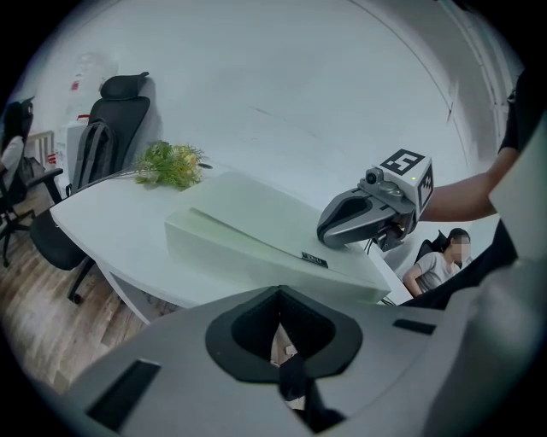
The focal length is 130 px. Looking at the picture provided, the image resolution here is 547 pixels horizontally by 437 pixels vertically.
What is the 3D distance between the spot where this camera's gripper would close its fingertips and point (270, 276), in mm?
16

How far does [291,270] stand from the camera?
0.12 meters

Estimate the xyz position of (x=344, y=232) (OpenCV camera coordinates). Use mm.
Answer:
(87, 17, 151)

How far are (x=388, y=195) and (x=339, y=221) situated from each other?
0.273ft

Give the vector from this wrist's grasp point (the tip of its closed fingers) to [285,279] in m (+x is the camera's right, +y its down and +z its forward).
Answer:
(0.003, 0.006, 0.010)

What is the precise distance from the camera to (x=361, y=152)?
578 millimetres

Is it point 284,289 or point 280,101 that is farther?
point 280,101

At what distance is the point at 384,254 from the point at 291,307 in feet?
4.66

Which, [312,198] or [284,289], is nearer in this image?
[284,289]

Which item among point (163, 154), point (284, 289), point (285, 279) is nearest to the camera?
point (284, 289)

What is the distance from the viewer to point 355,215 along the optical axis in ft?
0.52

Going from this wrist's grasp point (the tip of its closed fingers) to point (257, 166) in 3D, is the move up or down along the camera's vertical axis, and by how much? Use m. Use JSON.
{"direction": "up", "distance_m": 0.316}

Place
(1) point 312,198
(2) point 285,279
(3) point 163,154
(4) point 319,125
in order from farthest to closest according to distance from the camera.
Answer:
(1) point 312,198
(4) point 319,125
(3) point 163,154
(2) point 285,279

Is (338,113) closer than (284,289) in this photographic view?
No

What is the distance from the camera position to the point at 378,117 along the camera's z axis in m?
0.48

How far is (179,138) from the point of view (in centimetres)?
50.1

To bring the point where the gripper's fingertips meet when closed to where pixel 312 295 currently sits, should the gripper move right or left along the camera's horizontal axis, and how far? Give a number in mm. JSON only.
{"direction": "right", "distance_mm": 21}

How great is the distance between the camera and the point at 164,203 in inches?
7.79

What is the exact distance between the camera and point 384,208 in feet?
0.49

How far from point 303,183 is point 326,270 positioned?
59.5 cm

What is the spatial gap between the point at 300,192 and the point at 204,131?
578 mm

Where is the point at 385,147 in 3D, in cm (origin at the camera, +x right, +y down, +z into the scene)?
(64.1, -42.0, 55.6)

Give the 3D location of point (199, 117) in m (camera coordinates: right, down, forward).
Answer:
(-0.359, -0.487, 0.466)

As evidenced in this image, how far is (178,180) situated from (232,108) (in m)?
0.47

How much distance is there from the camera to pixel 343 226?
155 mm

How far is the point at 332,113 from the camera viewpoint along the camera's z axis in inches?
19.28

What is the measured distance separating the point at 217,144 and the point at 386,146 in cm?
93.4
